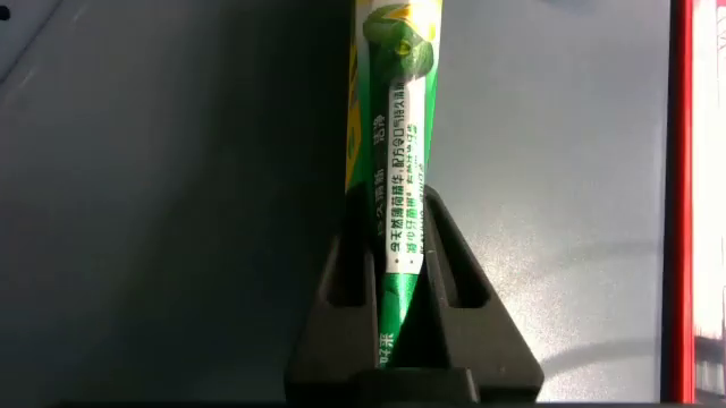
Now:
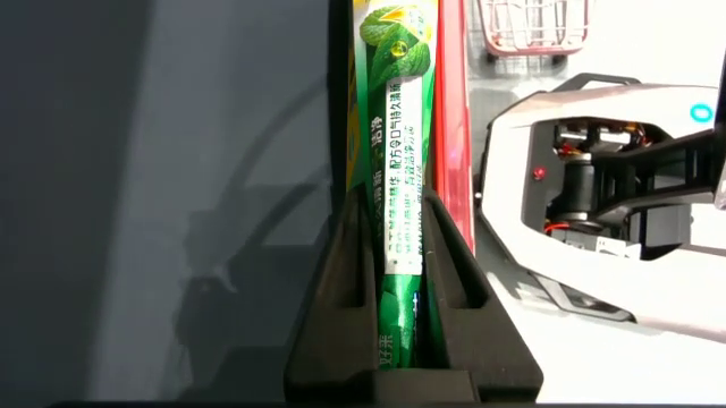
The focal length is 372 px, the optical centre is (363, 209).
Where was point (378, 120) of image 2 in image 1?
moved
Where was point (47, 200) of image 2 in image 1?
out of view
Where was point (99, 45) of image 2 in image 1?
[206, 310]
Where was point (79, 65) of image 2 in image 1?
[170, 332]
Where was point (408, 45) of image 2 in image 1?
moved
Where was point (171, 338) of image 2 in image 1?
out of view
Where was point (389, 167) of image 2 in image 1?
moved
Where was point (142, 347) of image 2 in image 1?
out of view
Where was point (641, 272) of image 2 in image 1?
out of view
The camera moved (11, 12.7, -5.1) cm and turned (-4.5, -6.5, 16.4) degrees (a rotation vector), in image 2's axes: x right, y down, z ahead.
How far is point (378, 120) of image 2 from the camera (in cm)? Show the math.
Same point in image 1: it moved, so can't triangulate
Depth ≈ 10.8 cm
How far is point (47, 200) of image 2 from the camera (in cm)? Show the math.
Same point in image 1: out of view, so can't triangulate
Depth ≈ 18.3 cm
